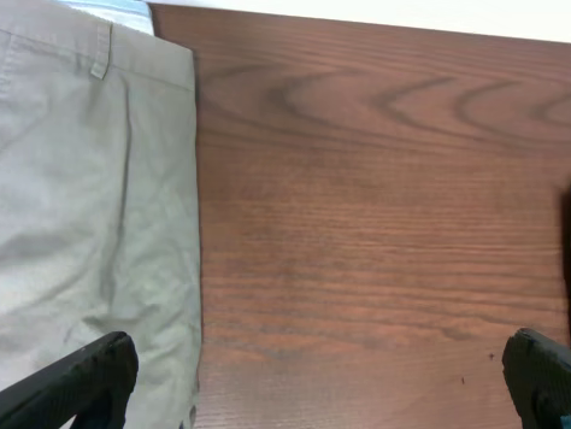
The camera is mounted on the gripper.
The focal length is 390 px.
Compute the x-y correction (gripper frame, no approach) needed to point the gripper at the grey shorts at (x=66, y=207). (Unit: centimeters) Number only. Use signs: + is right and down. [-19.4, 5.4]
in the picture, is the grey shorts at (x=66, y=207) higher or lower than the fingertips higher
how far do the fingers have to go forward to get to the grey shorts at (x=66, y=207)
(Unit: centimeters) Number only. 19.5
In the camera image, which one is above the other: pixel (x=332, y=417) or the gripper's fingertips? the gripper's fingertips
